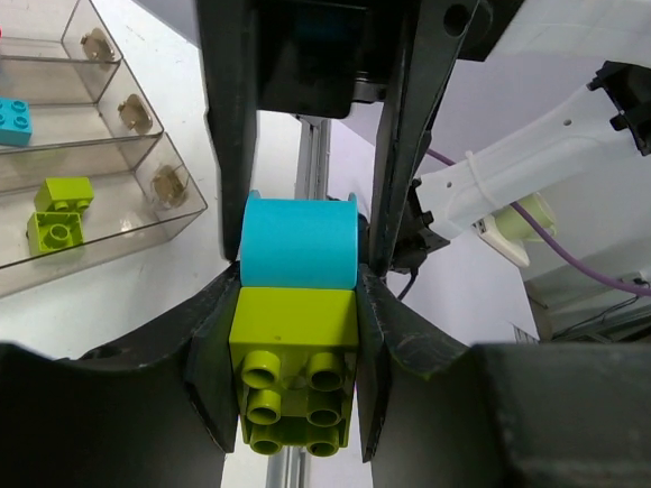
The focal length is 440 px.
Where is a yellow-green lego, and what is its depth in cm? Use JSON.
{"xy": [294, 337], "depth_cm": 10.6}
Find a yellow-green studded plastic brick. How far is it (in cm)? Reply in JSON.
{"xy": [52, 232], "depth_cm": 33.1}
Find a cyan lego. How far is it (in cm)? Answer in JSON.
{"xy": [5, 118], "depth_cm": 33.9}
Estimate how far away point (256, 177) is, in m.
0.548
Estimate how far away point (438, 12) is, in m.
0.126
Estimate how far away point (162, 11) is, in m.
0.607
